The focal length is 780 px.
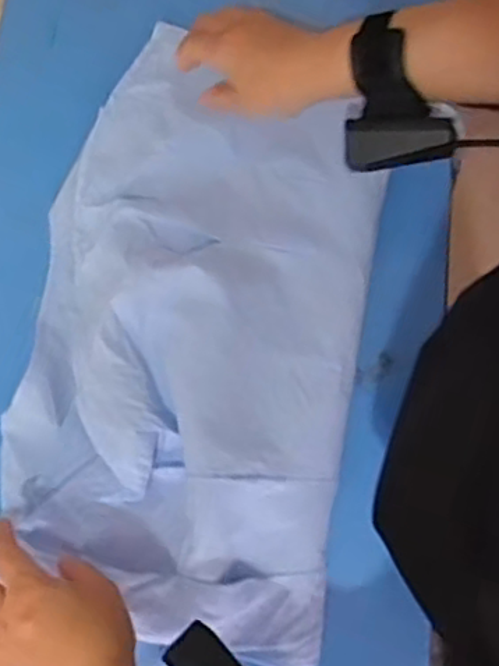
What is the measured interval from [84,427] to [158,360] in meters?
0.073

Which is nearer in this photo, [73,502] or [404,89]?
[404,89]

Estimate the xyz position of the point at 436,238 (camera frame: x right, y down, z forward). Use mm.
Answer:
(139, -70, 567)

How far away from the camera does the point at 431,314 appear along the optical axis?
22.65 inches

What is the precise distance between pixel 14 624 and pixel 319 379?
0.803 feet

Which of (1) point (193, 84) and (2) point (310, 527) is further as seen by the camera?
(1) point (193, 84)

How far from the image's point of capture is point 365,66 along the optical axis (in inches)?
18.56

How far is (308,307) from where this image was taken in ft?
1.877

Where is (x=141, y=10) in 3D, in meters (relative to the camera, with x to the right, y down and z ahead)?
(-0.094, -0.280, 0.657)

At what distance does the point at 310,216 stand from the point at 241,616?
287mm

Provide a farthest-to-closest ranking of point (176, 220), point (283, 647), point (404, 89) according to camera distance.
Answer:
point (176, 220) → point (283, 647) → point (404, 89)

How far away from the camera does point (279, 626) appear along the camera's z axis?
54.1 cm

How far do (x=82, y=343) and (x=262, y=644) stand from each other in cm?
24.5

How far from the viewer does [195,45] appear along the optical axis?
528 millimetres

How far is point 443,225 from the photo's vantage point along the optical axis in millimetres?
563

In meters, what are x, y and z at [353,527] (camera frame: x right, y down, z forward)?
(0.077, 0.142, 0.583)

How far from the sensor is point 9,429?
59.8 centimetres

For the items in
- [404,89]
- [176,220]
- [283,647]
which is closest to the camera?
[404,89]

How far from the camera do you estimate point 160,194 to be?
606 mm

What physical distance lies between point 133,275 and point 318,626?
0.896 feet

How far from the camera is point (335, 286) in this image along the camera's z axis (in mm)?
577

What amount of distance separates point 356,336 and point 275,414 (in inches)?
3.23
